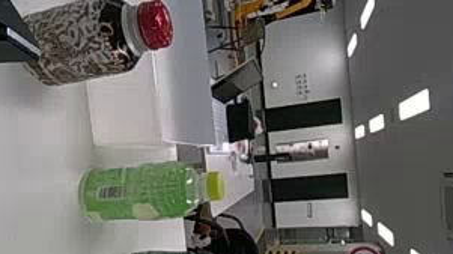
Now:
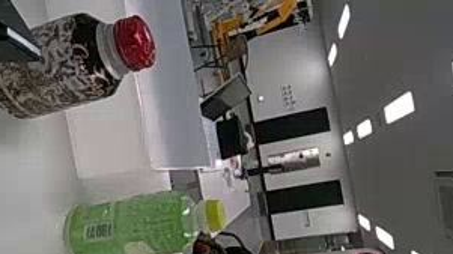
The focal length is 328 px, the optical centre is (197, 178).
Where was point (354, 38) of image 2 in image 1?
[376, 31]
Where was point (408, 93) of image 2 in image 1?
[425, 91]
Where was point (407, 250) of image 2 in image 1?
[406, 248]
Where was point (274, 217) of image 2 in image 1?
[277, 205]
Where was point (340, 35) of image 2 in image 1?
[362, 25]
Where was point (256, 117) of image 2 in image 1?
[268, 104]
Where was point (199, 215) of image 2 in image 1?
[201, 185]
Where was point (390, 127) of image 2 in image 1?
[403, 123]
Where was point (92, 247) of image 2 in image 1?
[104, 206]
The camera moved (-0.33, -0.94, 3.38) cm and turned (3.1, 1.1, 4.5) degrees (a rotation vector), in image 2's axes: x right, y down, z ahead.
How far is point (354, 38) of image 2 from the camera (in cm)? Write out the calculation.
In image 1: (376, 31)
Lens distortion: small
With the camera's turn undone = (376, 31) rotated by (-3.1, -1.1, -4.5) degrees = (353, 40)
Parallax in y = 40 - 38 = 2 px, too small to triangulate
Depth by eye ~ 648.5 cm
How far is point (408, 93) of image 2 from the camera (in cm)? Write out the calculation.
In image 1: (425, 91)
Lens distortion: small
With the camera's turn undone = (425, 91) rotated by (-3.1, -1.1, -4.5) degrees = (406, 94)
Parallax in x = 406 - 408 = -2 px, too small to triangulate
Depth by eye ~ 437.4 cm
